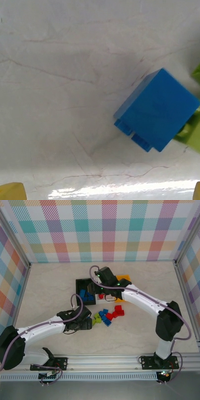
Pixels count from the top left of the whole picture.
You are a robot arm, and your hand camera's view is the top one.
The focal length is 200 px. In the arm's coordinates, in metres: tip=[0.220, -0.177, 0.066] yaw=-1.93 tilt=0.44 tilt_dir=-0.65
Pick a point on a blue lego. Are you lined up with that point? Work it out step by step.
Blue lego: pixel (158, 110)
Where the gripper would land: (99, 164)
Gap right in the image ≈ 0.031 m
Gap up in the image ≈ 0.039 m
Image right, in the arm's axes = (cos(yaw), sin(yaw)) = (cos(-1.93), sin(-1.93)) = (-0.352, -0.936)
Image up, in the arm's axes = (-sin(yaw), cos(yaw)) = (0.936, -0.352)
Move = gap right * image right + gap up * image up = 0.031 * (-0.352, -0.936) + 0.039 * (0.936, -0.352) = (0.026, -0.043) m
Target = tip + move = (0.220, -0.177) + (0.026, -0.043) = (0.246, -0.220) m
Length of the move = sqrt(0.026^2 + (-0.043)^2) = 0.050 m
Lined up (within 0.02 m)? 0.050 >= 0.02, so no
